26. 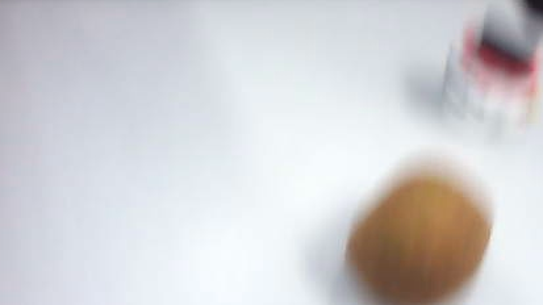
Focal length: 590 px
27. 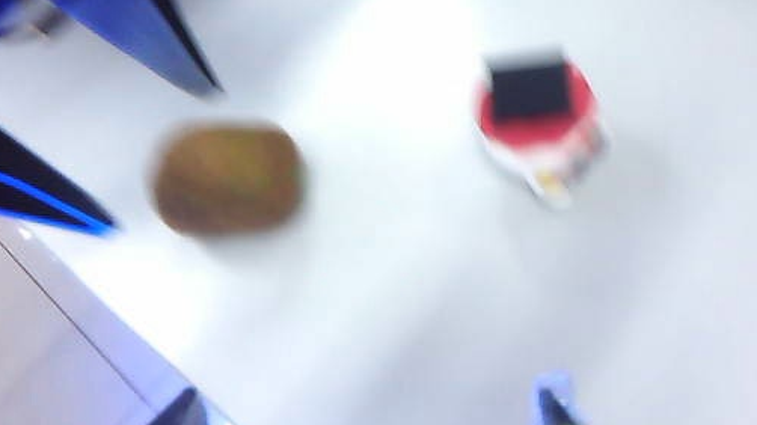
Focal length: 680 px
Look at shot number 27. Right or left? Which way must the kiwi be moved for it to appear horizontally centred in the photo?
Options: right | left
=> right
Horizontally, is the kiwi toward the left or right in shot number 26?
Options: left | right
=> right
